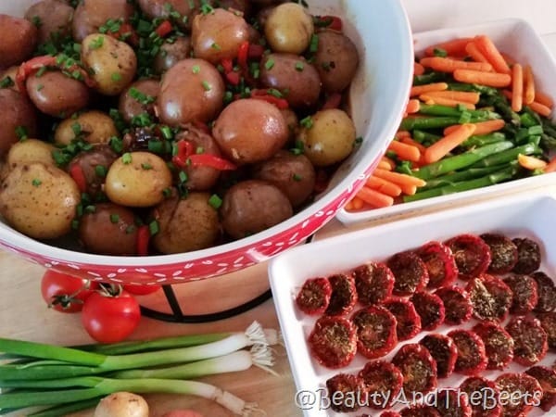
Q1. the red bell pepper strip seen at x=211, y=161 how wide
A1. 0.7cm

Q2. the boiled potato seen at x=186, y=223 broader than 2cm
A2. Yes

Q3. Which is the closer of the two, the red bell pepper strip seen at x=211, y=161 or the cherry tomato with stem seen at x=110, y=314?
A3. The red bell pepper strip

Q4. Can you estimate how wide the cherry tomato with stem seen at x=110, y=314 actually is?
A4. 3.8cm

Q5. Set the gripper width for the white potato seen at x=137, y=180: how wide is it?
A5. 3.9cm

